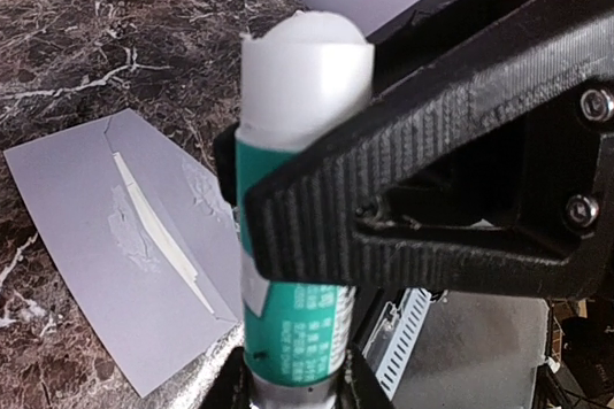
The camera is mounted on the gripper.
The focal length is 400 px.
The z-distance from the camera to the barcode at [345, 299] is 7 cm.
The z-distance from the camera to the small white cap at [307, 75] is 6 cm.
The z-distance from the camera to the envelope at [132, 218] is 31 cm.
The small white cap at [307, 75] has a width of 2 cm.
